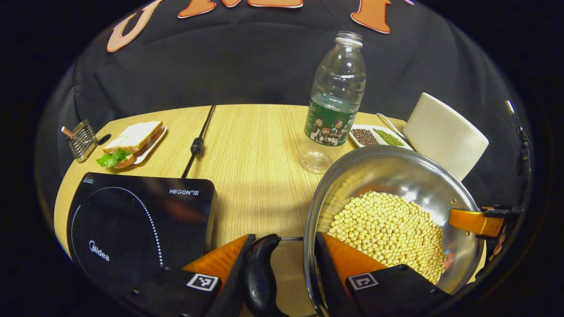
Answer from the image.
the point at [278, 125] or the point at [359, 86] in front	point at [359, 86]
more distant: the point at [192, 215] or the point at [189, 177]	point at [189, 177]
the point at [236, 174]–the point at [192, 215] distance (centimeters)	11
